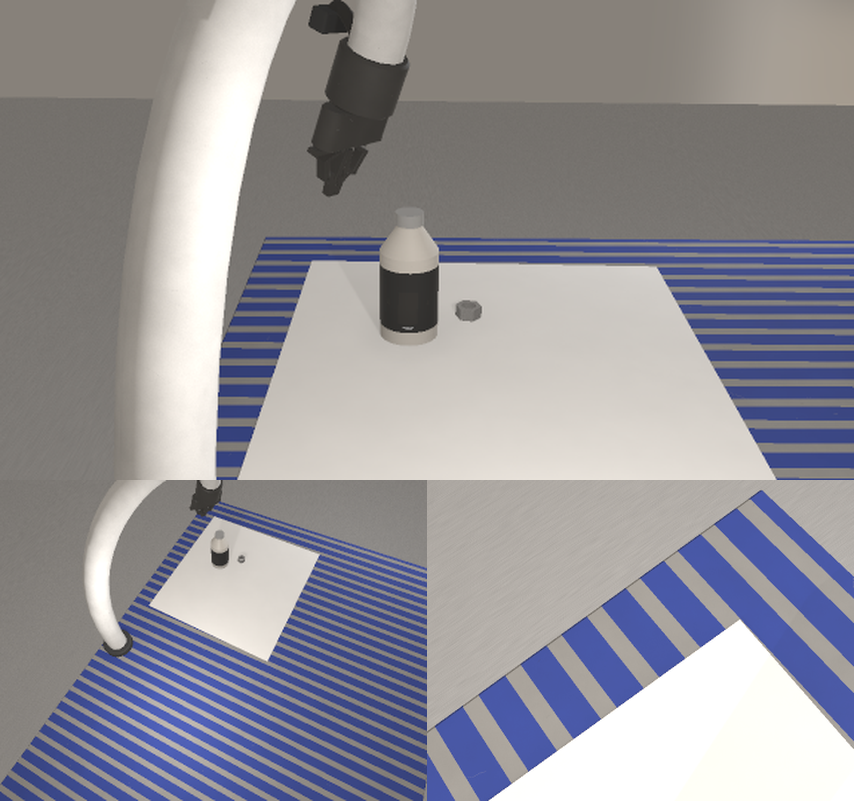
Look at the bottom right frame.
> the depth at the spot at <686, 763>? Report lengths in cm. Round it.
Around 30 centimetres.
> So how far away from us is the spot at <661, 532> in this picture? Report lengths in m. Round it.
Around 1.20 metres.
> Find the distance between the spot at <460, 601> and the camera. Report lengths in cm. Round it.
Around 113 centimetres.
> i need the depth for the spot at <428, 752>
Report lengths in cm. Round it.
Around 30 centimetres.
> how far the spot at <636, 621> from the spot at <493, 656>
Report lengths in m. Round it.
Around 0.85 metres.
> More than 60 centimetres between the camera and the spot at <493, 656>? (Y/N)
Y.
